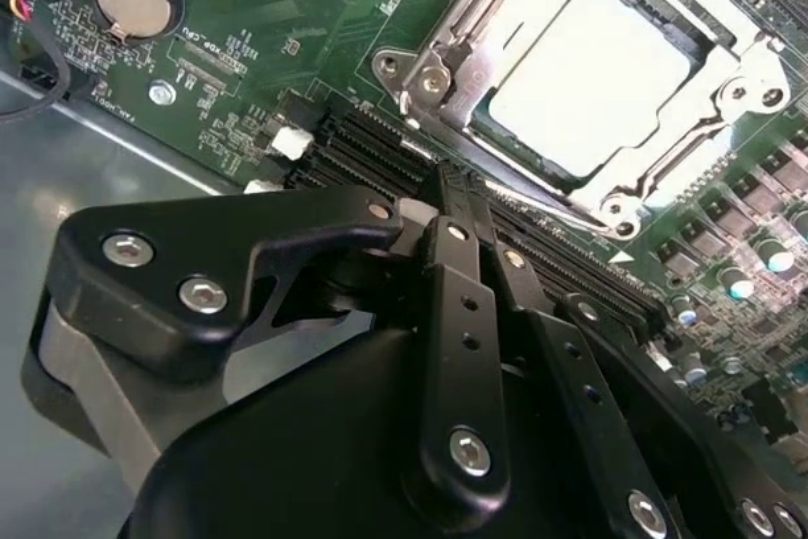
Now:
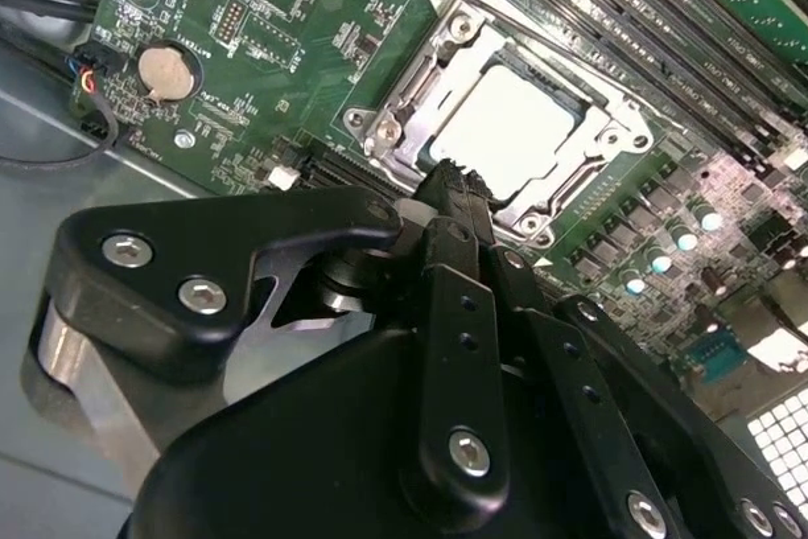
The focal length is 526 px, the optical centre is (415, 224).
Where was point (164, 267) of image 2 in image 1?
on the gripper
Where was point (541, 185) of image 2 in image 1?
[634, 157]
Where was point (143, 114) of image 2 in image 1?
[107, 59]
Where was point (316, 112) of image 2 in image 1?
[336, 56]
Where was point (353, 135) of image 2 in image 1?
[384, 87]
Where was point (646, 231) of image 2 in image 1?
[762, 219]
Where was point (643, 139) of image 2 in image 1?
[777, 94]
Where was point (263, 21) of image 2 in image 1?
out of view
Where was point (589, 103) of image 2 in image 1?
[712, 42]
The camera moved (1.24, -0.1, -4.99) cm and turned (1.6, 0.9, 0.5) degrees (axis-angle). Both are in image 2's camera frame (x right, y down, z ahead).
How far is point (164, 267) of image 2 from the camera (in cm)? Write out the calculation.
In image 1: it moves with the camera, so can't triangulate
Depth ≈ 7.1 cm
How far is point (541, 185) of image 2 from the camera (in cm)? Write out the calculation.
In image 1: (634, 157)
Lens distortion: small
With the camera's turn undone = (634, 157) rotated by (-1.6, -0.9, -0.5) degrees = (623, 170)
Shift in x = 623 - 541 = 82 px
Pixels from centre = 623 - 415 = 208 px
Depth = (focal length × move right - pixels from centre × move ahead) / shift = (526 × 1.24 - 208 × (-4.99)) / 82 = (652.24 - (-1037.92)) / 82 = 1690.16 / 82 = 20.6 cm
